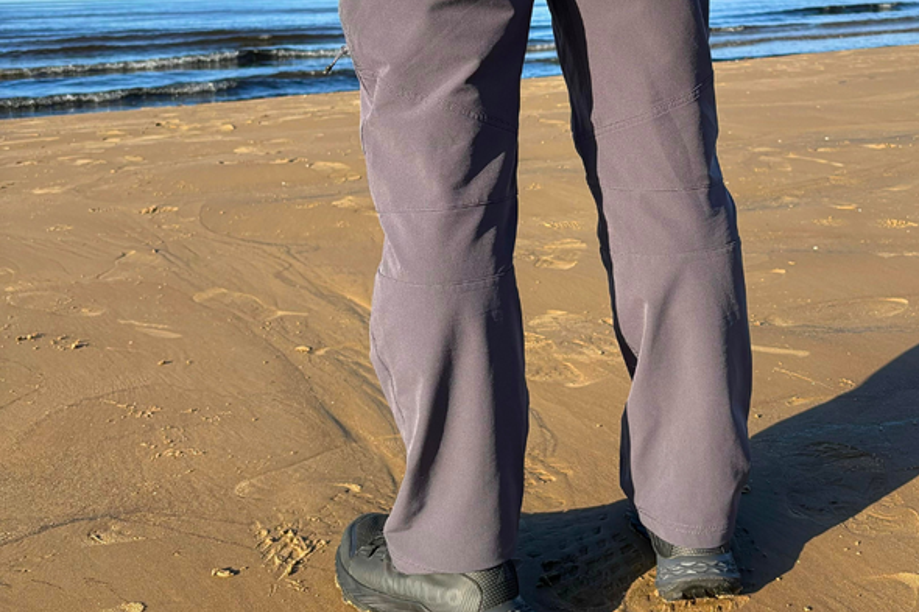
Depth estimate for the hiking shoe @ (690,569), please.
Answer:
1.51 m
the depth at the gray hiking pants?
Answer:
1.40 m
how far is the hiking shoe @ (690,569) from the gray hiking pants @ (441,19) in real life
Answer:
0.65 m
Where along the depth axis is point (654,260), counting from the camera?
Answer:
1.50 m
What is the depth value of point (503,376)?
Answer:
1.44 m
